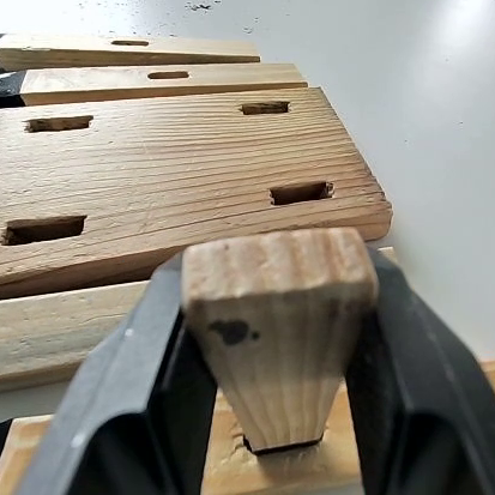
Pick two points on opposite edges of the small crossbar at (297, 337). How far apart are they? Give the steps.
True span ≈ 3.0 cm
Edge pixels: (202, 351), (360, 328)
Span in pixels = sqrt((360 - 202)^2 + (351 - 328)^2) = 160 px
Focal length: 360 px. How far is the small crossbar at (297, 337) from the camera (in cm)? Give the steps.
Distance = focal length * true span / span in pixels = 360 * 3.0 / 160 = 6.8 cm
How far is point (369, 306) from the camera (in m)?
0.064
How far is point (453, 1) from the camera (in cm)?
44.2
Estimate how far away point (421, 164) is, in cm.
25.5
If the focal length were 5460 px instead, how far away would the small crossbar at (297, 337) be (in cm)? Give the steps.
Distance = focal length * true span / span in pixels = 5460 * 3.0 / 160 = 102.4 cm
